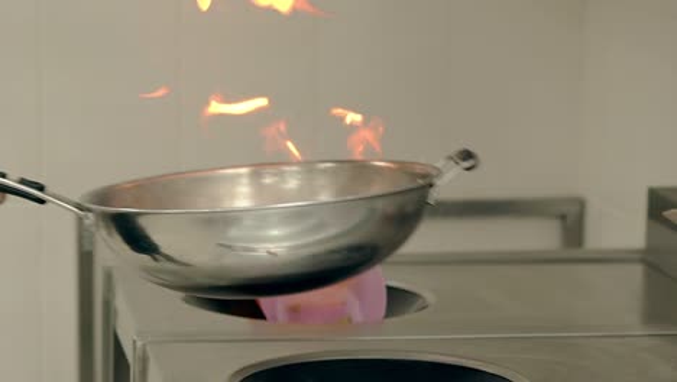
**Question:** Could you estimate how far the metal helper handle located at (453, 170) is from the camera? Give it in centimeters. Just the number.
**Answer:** 221.5

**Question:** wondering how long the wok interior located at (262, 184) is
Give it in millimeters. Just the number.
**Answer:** 360

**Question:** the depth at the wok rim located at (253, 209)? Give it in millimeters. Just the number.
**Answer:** 1999

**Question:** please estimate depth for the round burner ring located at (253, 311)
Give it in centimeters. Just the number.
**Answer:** 240.3

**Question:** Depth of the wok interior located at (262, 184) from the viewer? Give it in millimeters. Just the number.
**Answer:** 2278

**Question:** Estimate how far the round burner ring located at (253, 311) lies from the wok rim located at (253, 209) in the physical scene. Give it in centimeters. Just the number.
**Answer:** 42.0

